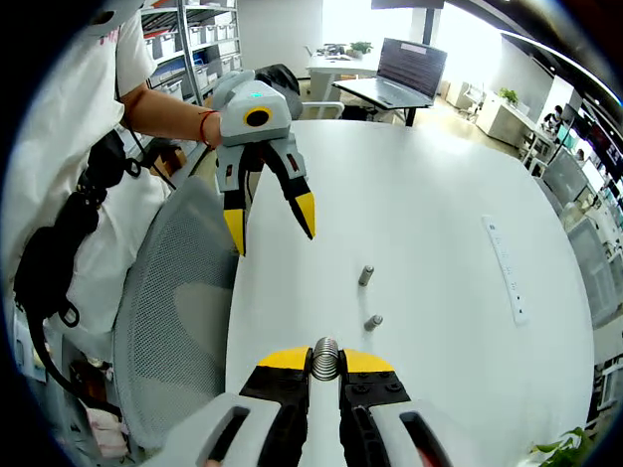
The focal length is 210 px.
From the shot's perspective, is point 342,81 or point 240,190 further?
point 342,81

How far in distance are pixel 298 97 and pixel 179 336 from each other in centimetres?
138.8

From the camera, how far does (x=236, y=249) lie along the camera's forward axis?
409 millimetres

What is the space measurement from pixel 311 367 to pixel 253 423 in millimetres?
52

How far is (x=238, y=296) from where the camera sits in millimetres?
333

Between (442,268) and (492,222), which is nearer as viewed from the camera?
(442,268)

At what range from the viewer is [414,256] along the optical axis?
361mm

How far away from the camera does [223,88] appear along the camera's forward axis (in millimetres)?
163

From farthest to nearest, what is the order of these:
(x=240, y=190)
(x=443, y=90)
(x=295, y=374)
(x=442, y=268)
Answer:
(x=443, y=90) > (x=442, y=268) > (x=240, y=190) > (x=295, y=374)

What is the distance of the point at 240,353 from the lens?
278 millimetres

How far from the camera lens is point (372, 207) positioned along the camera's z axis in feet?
1.420

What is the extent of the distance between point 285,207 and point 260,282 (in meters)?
0.172

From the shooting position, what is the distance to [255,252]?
1.247 ft

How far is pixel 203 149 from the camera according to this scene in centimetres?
171.4

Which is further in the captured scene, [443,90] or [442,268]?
[443,90]

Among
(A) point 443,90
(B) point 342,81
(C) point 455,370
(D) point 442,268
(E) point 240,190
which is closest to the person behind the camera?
(E) point 240,190

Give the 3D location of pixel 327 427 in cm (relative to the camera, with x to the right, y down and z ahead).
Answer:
(2.0, 27.9, 20.7)

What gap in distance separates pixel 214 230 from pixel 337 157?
1.185ft

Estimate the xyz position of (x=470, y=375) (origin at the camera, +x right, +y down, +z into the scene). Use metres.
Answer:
(0.273, 0.240, 0.222)

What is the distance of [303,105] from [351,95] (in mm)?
2011

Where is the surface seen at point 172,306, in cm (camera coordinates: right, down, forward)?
(-21.9, 10.9, 26.3)

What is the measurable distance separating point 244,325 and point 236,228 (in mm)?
180

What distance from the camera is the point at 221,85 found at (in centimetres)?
16.2
